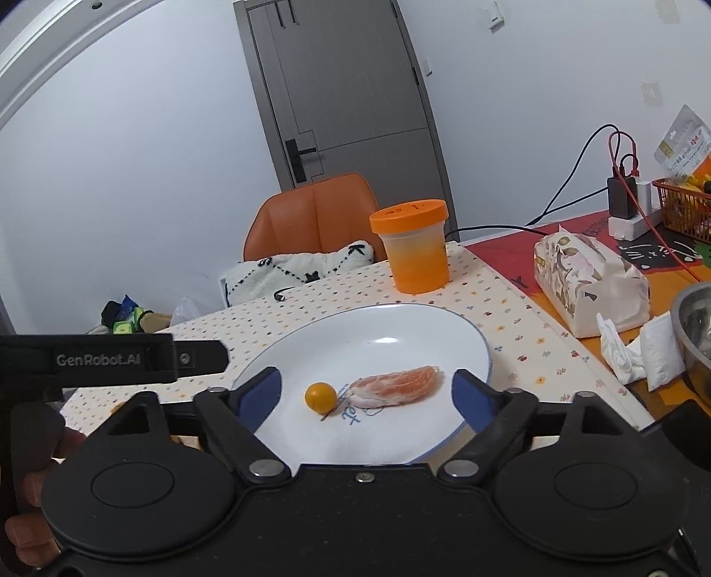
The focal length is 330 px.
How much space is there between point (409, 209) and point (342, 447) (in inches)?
11.78

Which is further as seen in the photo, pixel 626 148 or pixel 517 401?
pixel 626 148

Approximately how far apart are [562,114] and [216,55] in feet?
5.497

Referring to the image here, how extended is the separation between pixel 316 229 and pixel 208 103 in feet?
3.725

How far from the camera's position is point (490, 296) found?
0.361 meters

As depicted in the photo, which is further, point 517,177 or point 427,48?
point 427,48

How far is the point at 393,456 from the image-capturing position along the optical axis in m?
0.195

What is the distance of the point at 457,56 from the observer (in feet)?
3.543

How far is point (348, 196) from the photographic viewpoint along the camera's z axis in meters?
0.931

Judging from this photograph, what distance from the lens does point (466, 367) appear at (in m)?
0.229

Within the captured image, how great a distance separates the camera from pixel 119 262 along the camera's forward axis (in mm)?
1602

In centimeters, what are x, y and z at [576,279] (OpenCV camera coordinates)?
(18.0, -1.2, 24.3)

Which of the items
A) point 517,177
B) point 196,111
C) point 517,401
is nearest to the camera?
point 517,401

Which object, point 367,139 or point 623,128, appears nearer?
point 623,128

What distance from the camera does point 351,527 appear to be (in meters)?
0.043

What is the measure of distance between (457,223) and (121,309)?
6.688 feet

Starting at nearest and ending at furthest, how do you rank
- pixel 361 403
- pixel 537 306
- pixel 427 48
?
pixel 361 403 → pixel 537 306 → pixel 427 48

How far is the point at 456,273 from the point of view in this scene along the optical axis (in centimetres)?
44.5

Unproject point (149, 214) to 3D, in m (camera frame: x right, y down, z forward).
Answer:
(-1.219, -0.451, 1.552)

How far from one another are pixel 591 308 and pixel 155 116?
202.3 cm

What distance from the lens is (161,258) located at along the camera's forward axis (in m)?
1.650

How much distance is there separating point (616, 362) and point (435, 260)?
0.262 metres

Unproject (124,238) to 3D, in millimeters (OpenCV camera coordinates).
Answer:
(-1416, -330, 1564)
